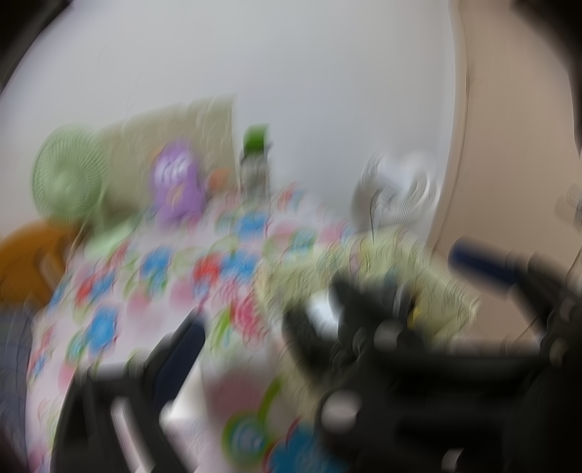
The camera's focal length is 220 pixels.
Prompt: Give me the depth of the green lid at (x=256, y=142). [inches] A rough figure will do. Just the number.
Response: 19

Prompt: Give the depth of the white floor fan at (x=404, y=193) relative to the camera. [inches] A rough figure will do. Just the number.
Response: 27

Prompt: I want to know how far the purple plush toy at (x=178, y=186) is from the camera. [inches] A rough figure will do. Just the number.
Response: 19

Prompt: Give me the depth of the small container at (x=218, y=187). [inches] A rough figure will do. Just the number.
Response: 22

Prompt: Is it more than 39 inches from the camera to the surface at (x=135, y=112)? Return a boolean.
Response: false

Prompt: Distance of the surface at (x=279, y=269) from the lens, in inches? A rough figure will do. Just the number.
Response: 9

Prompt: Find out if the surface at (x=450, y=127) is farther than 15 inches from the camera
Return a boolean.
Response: true

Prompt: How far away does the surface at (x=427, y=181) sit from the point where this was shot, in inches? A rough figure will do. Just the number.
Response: 23

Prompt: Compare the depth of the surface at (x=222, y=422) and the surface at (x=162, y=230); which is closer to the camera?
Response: surface at (x=222, y=422)

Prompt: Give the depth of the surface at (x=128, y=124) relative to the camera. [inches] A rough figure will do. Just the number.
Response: 16

